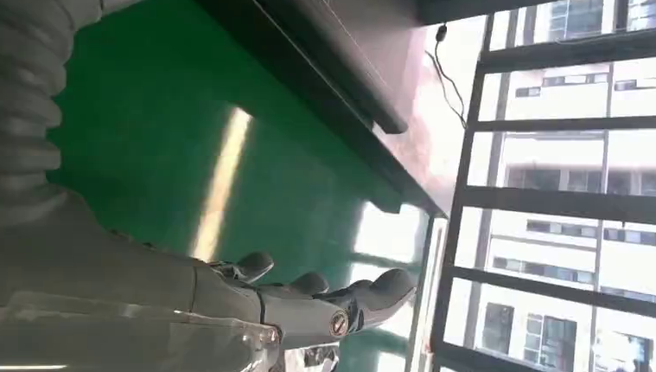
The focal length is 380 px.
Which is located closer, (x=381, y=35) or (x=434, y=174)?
(x=381, y=35)

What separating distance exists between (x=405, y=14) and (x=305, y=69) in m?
0.166

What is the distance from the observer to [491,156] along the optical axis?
8.868 ft

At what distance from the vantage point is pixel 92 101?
0.832 ft

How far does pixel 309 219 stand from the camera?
489 mm

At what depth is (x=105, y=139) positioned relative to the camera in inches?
10.35

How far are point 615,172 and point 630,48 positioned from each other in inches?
33.24

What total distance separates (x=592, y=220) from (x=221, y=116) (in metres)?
2.490

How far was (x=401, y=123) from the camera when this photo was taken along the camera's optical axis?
47.2 centimetres

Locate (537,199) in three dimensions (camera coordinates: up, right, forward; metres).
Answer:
(-0.084, 1.323, 2.400)

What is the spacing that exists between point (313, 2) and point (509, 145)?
2.696m

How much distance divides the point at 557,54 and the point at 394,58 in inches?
108.50

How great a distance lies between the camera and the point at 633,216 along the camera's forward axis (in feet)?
6.872

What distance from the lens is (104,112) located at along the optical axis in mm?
261

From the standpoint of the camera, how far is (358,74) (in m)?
0.386

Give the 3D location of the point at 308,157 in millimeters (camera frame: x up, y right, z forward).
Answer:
(37, -26, 475)

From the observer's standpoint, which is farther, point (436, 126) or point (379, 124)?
point (436, 126)

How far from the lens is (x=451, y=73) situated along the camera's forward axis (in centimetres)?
72.7

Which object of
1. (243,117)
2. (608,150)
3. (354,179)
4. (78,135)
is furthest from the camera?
(608,150)

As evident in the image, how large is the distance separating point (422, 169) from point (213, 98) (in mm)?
394

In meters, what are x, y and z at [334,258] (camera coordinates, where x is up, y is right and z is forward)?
(-0.105, 0.010, 0.548)

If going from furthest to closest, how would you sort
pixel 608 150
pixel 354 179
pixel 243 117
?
pixel 608 150 → pixel 354 179 → pixel 243 117
